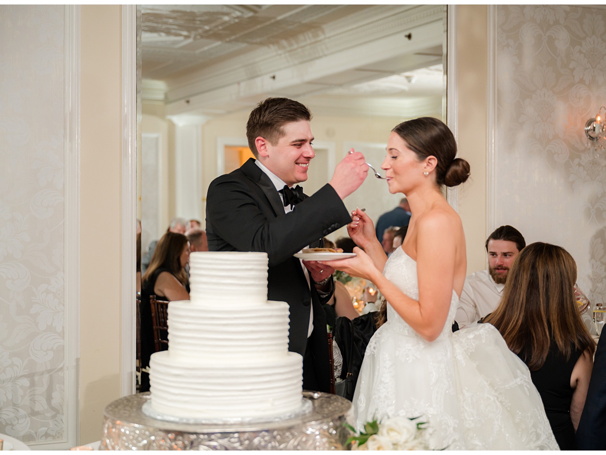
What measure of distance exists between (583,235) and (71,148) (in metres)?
3.29

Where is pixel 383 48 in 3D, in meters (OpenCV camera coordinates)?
(0.70, -1.56, 5.55)

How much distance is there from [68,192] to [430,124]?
7.24ft

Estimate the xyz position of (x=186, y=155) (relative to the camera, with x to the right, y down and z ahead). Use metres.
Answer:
(-1.51, -0.93, 8.28)

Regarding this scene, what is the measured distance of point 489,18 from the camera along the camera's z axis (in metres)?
4.04

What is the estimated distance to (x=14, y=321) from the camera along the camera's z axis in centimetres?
341

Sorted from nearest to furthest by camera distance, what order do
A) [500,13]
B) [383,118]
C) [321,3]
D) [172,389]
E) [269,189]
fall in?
[172,389]
[269,189]
[500,13]
[321,3]
[383,118]

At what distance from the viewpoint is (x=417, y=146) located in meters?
2.04

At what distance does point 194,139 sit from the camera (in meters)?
8.21

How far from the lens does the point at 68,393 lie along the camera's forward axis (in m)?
3.46

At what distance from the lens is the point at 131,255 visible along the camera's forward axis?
356 centimetres

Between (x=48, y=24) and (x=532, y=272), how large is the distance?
2.78 m

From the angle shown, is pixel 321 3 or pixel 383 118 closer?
pixel 321 3

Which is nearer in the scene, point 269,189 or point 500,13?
point 269,189

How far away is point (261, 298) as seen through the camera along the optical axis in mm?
1508

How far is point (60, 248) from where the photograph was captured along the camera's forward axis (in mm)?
3465

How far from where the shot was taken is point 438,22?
414cm

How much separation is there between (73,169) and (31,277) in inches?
24.5

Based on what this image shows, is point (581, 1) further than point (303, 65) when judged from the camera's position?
No

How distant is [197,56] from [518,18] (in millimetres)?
3323

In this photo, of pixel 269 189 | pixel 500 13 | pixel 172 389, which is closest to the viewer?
pixel 172 389

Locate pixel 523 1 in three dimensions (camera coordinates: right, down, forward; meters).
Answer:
(0.83, -0.85, 2.38)

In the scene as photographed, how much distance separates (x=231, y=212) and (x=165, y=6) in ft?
11.8
